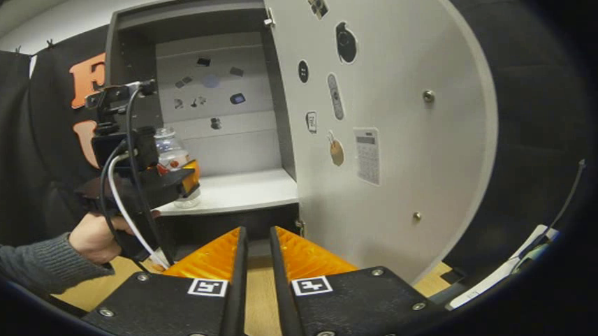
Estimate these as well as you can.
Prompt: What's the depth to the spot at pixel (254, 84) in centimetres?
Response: Around 71.3 cm

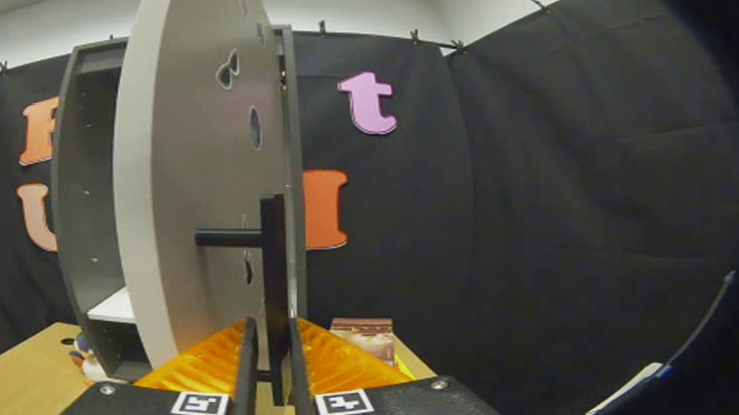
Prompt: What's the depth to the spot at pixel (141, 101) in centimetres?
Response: Around 8.4 cm

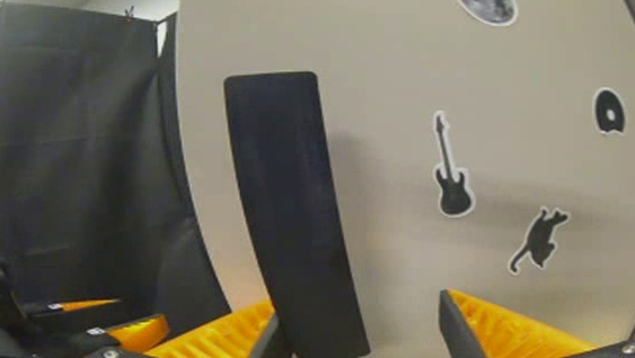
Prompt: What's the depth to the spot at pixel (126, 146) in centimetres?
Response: Around 61.5 cm

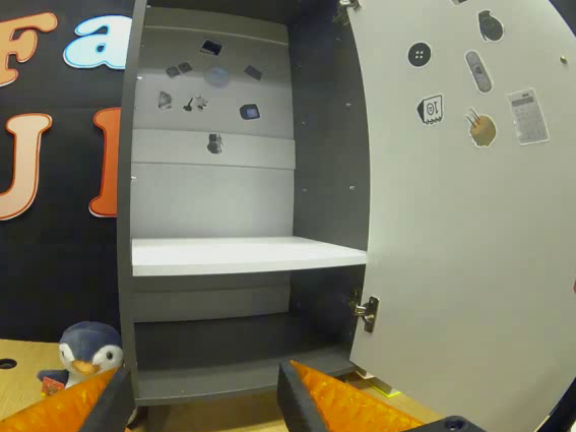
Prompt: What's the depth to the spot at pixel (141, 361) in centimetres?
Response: Around 43.5 cm

